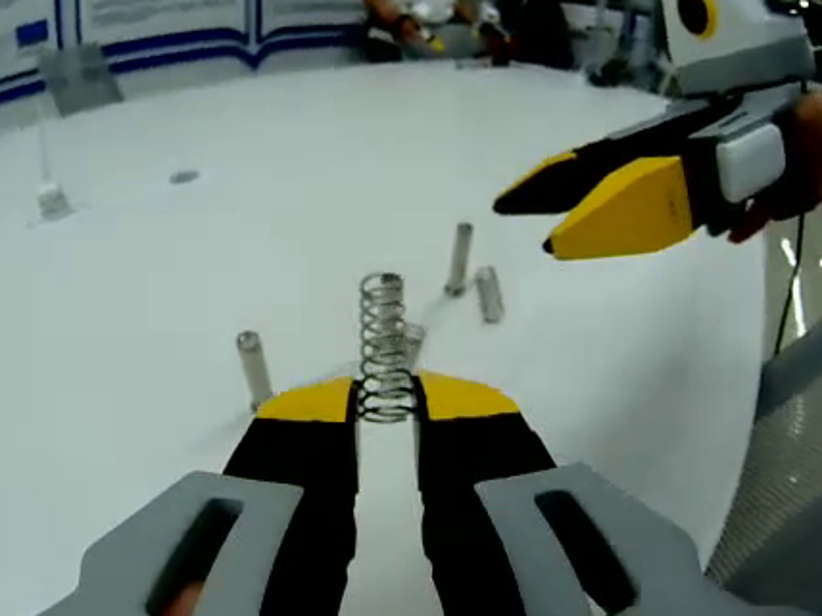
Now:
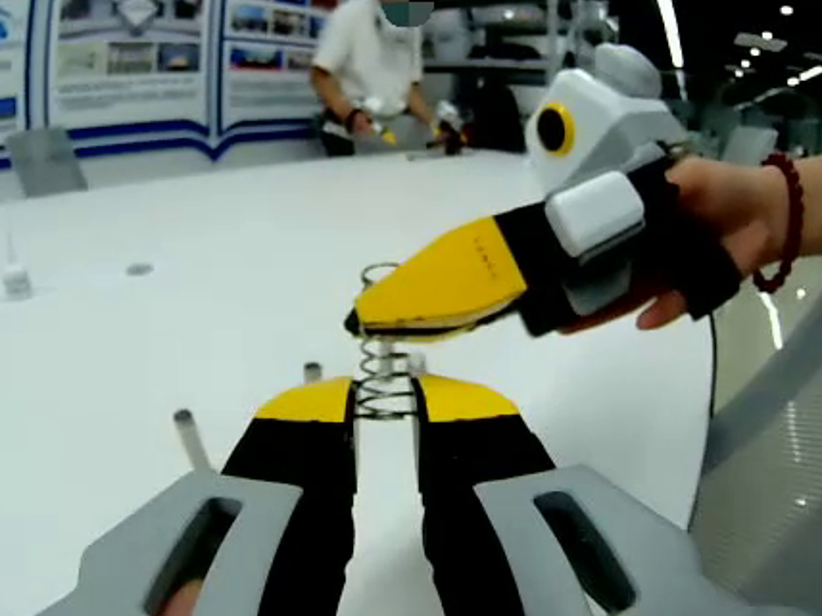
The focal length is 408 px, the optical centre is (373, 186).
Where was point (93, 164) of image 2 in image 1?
[129, 76]
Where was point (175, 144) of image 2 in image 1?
[214, 53]
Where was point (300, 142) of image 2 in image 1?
[344, 48]
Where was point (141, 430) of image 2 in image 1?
[192, 359]
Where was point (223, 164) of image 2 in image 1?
[265, 70]
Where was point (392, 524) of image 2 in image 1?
hidden
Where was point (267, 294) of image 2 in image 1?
[323, 202]
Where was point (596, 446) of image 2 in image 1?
[662, 385]
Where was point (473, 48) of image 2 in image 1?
out of view
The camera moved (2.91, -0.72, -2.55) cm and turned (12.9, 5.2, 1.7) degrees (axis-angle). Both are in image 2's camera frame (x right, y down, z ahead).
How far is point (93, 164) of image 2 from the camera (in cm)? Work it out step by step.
Same point in image 1: (129, 76)
Lens distortion: too large to triangulate
Depth by eye ≈ 178.0 cm
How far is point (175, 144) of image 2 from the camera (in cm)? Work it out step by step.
Same point in image 1: (214, 53)
Lens distortion: too large to triangulate
Depth by eye ≈ 212.3 cm
